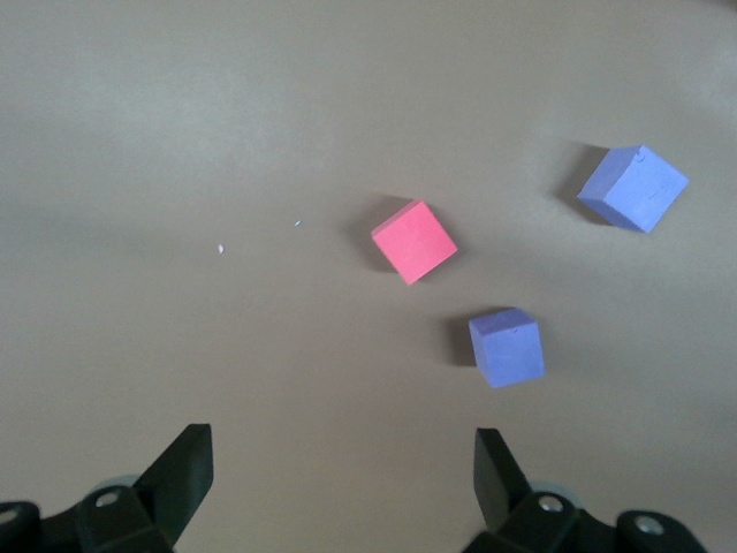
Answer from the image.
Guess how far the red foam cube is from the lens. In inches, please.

17.0 in

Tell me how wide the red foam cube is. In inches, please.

2.4 in

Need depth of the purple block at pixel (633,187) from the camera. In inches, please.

16.8 in

